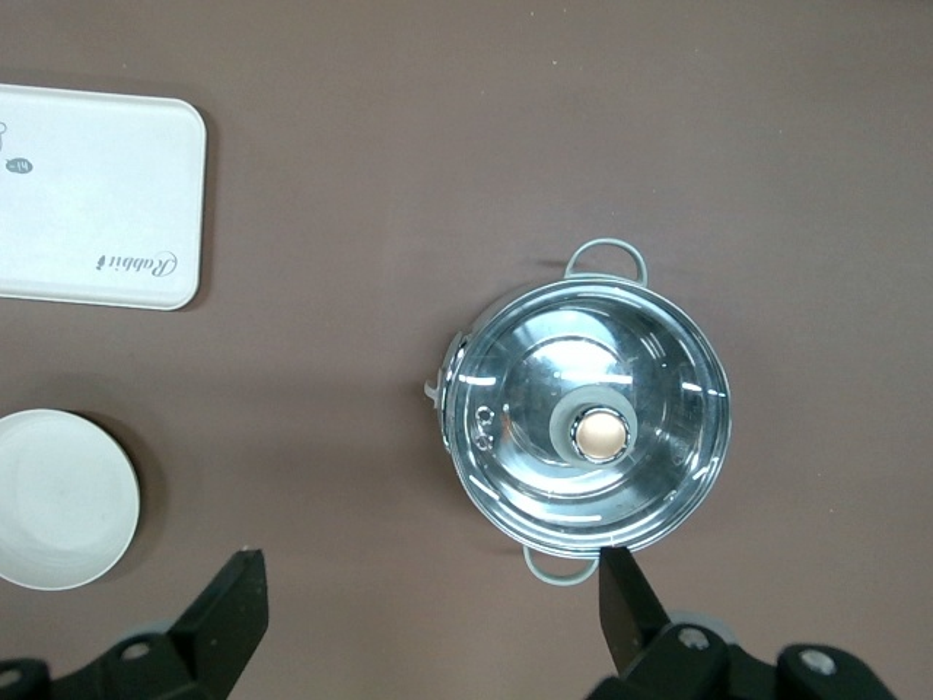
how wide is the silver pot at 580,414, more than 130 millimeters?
Yes.
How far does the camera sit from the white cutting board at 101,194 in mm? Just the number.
595
